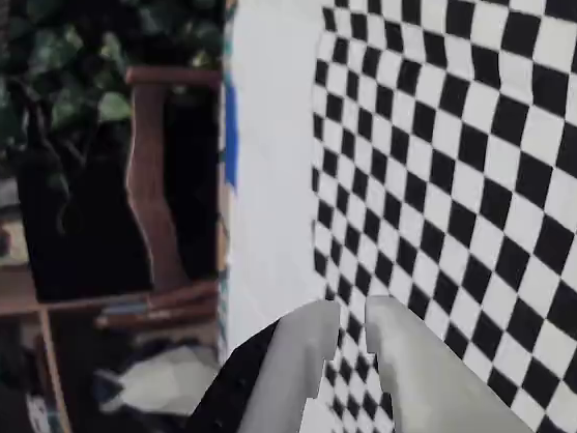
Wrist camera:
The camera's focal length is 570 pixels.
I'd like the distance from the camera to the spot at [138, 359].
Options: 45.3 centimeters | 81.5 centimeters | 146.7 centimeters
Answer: 146.7 centimeters
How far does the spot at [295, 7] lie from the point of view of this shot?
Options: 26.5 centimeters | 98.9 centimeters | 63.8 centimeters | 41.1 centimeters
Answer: 41.1 centimeters
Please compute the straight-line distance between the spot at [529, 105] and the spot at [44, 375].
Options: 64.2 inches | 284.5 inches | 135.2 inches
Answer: 64.2 inches
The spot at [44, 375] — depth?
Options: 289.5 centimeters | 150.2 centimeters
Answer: 150.2 centimeters
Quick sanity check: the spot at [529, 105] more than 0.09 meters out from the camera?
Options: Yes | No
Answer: Yes
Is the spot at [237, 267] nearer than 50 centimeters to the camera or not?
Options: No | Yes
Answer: No
